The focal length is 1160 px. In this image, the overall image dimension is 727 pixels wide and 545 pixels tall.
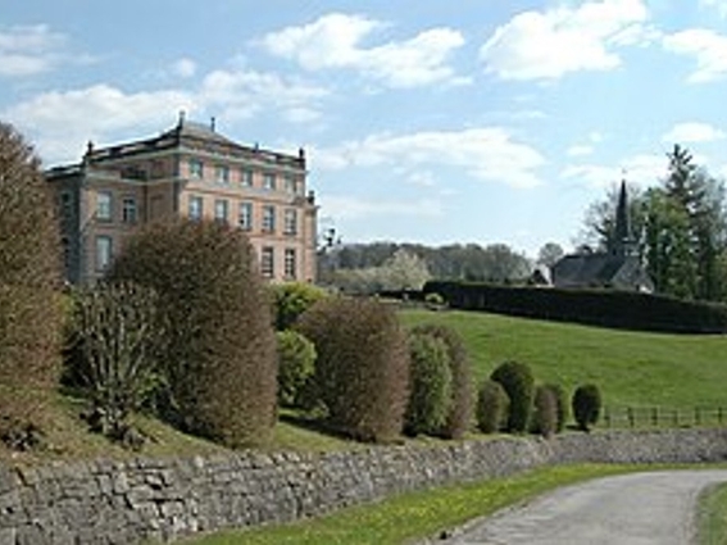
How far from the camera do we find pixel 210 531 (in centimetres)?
1643

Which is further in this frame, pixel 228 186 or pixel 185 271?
pixel 228 186

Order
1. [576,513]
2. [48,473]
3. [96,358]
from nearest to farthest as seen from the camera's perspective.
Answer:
[48,473]
[96,358]
[576,513]

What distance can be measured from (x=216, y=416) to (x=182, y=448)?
1373 millimetres

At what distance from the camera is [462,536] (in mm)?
16648

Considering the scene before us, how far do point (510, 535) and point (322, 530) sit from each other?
2.80 m

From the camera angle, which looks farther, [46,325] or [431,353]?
[431,353]

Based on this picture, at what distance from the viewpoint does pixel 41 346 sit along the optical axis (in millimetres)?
14184

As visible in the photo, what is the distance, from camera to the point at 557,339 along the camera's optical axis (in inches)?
2775

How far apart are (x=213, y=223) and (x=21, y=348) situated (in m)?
6.10

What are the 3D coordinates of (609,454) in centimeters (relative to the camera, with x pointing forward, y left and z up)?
(4270, -909, -672)

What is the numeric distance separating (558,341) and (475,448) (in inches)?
1609

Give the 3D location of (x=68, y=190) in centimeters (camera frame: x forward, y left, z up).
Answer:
(7253, 1853, 516)

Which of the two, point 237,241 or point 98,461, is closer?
point 98,461

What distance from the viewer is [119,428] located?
16.1 meters

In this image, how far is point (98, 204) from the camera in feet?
242

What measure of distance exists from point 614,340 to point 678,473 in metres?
35.7

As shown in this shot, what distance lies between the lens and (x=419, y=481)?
2513 centimetres

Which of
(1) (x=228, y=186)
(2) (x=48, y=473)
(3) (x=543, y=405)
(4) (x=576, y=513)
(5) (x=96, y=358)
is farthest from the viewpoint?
(1) (x=228, y=186)

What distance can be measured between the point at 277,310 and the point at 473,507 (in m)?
12.7

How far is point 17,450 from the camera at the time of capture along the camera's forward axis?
44.7 feet

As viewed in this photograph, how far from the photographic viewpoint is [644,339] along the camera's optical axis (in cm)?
7365

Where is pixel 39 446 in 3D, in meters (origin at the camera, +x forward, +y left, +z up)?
(14.05, 3.95, -2.12)
